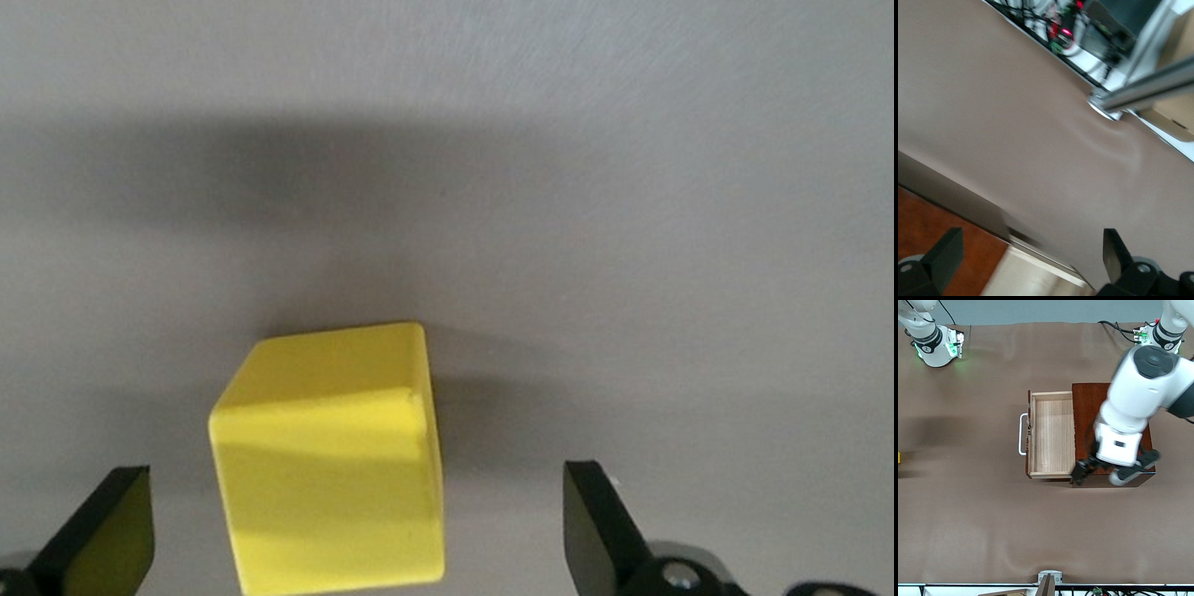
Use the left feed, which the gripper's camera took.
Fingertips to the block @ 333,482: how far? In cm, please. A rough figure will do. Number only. 1
